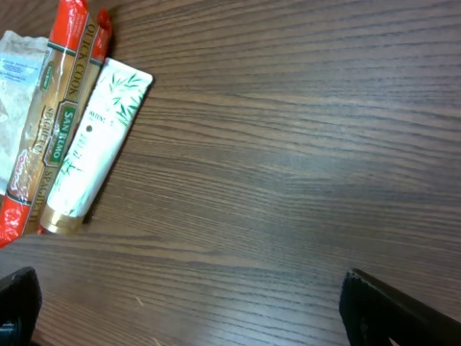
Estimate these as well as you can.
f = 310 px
How far is the packet @ (81, 34) displaced sideways from the gripper fingers, in centimetres? Answer in JSON. Use signs: + is left.
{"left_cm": 11.6}
Along the line the hand is pointing, how far ahead of the fingertips does the packet @ (81, 34) lie, in centimetres? Answer in JSON.
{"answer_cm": 28.9}
The packet @ (81, 34) - up or down from the gripper's centerline in the wrist image? Answer in JSON.
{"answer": "up"}
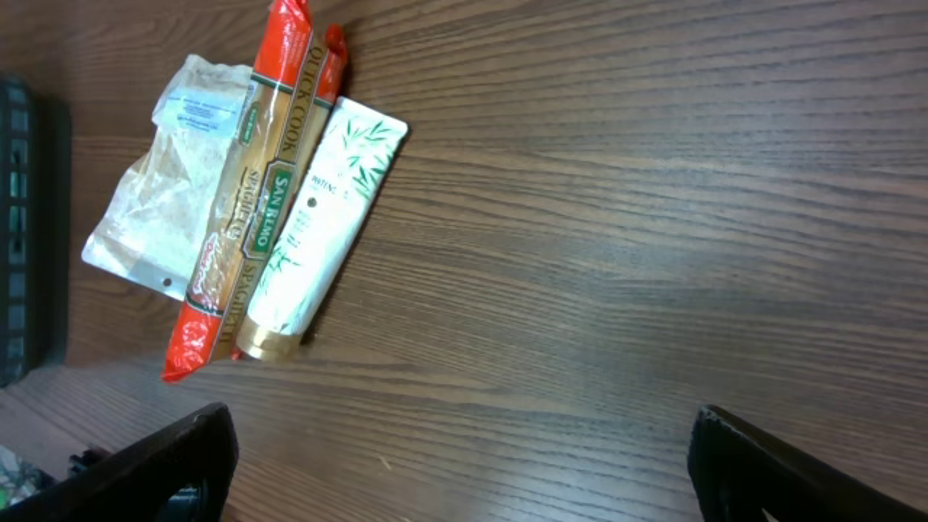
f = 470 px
How far is the package @ (300, 60) displaced sideways from the gripper fingers, in centimetres? Answer in JSON. Count left as positive.
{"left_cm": 11.5}
Along the line the hand is pointing, how far ahead of the fingertips does the package @ (300, 60) lie, in centimetres? Answer in JSON.
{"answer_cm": 29.0}
The package @ (300, 60) - up or down from the gripper's centerline in the wrist image? Answer in JSON.
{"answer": "up"}
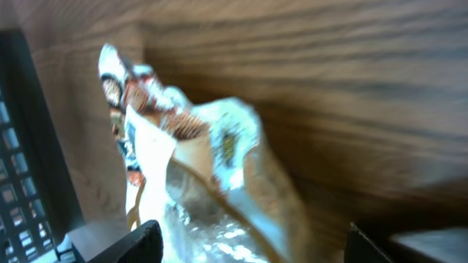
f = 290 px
How far is the crinkled pouch displaced sideways from the gripper fingers, in centimetres? Answer in JSON. Use signs: + is left.
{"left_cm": 1.6}
Along the line the hand is pointing, how far ahead of the fingertips does the crinkled pouch lie, in centimetres? Answer in JSON.
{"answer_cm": 1.6}
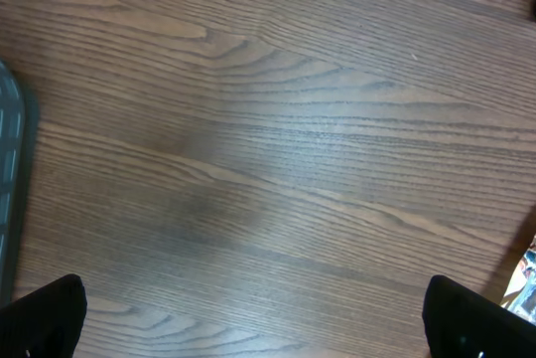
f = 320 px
How far is the packet displaced sideways from the gripper fingers, in centimetres? Answer in JSON. Positive means left.
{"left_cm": -30.5}
Along the line the hand is pointing, how far ahead of the fingertips does the packet lie, in centimetres? Answer in JSON.
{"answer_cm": 18.2}
